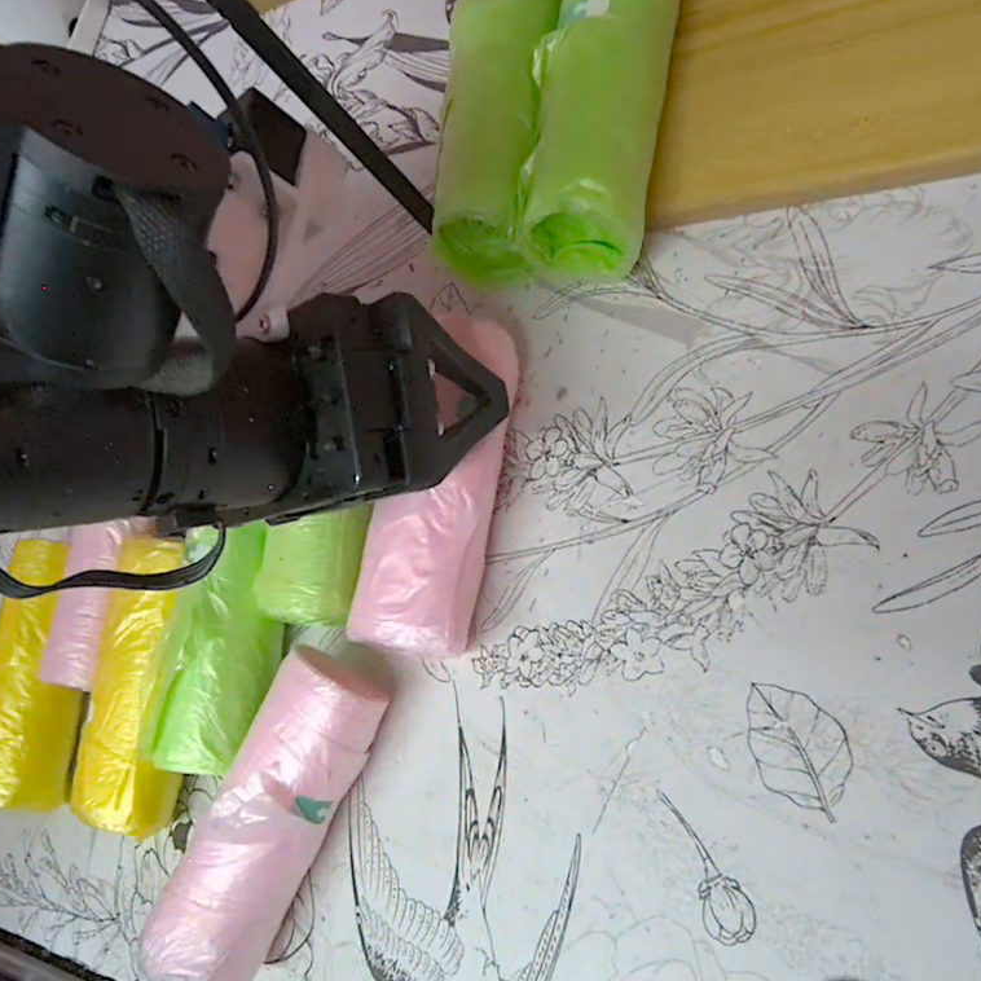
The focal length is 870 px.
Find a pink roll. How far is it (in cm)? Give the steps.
Pixel: (254, 839)
Edge pixels: (211, 804), (315, 857)
Size in the image = √((315 - 211)² + (857 - 804)²) = 117 px
Real size ≈ 4.9 cm
Distance from the camera = focal length · real size / size in the image = 870 · 4.9 / 117 = 36.4 cm
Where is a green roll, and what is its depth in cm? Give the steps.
Pixel: (599, 62)
Edge pixels: (540, 83), (663, 102)
Size in the image = √((663 - 540)² + (102 - 83)²) = 124 px
Real size ≈ 5.1 cm
Distance from the camera = focal length · real size / size in the image = 870 · 5.1 / 124 = 35.8 cm
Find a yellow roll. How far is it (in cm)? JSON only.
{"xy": [21, 742], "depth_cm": 47.1}
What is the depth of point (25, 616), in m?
0.48
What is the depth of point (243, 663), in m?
0.41
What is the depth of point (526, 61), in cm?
37.7
